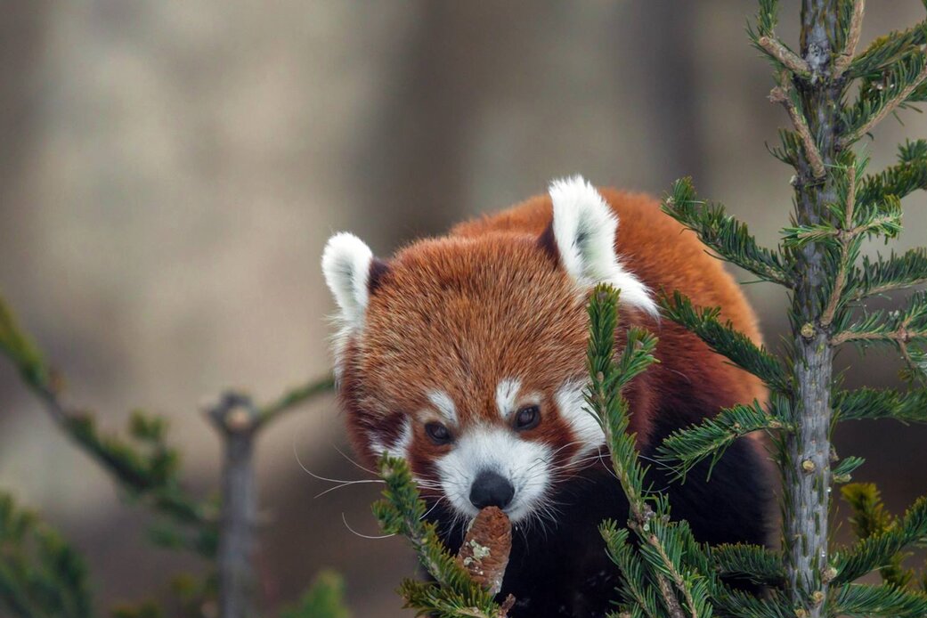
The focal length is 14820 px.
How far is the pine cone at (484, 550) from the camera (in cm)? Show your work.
Opposite edges: (496, 507), (476, 582)
Real size ≈ 4.2 cm
Apparent size = sqrt((496 - 476)^2 + (582 - 507)^2) = 78 px
Depth = focal length * real size / apparent size = 14820 * 4.2 / 78 = 798.0 cm
